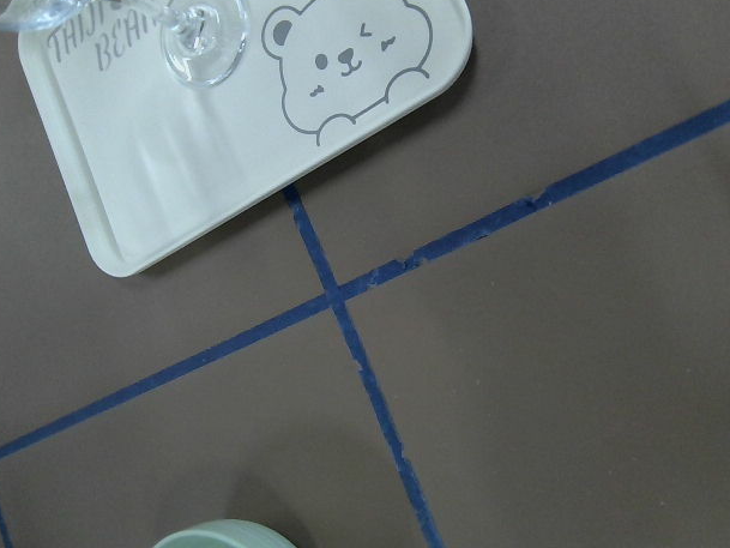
For this image, is the spot at (676, 505) less than 50 centimetres away from the camera?
yes
how far away is the spot at (309, 491) from the spot at (676, 505)
21.1 centimetres
The spot at (355, 533) is how far from the camera?
35.1 centimetres
Guess how far the spot at (112, 419) is from the lens.
43.3 centimetres
